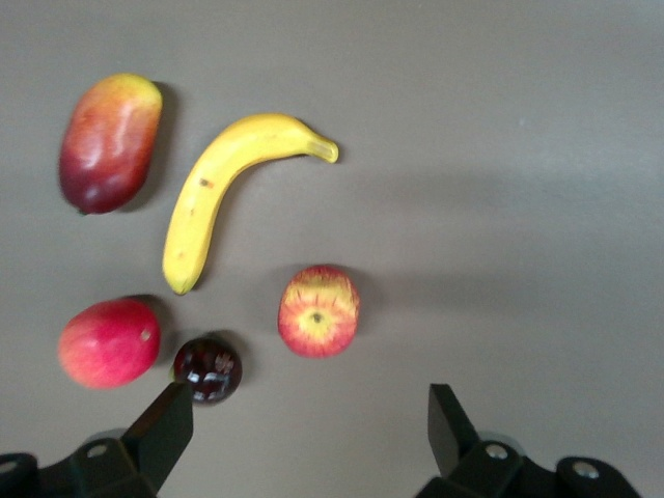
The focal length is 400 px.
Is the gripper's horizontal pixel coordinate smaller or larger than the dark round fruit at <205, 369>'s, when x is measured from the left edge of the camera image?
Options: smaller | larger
larger
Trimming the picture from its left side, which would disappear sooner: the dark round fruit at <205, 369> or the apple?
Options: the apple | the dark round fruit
the dark round fruit
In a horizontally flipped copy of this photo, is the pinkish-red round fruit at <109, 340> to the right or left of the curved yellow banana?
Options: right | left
right
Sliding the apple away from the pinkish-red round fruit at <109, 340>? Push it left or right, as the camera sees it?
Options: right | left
right
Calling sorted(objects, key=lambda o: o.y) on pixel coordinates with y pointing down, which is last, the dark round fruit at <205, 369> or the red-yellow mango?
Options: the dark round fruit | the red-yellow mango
the dark round fruit
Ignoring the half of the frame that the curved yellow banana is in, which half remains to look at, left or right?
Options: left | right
right
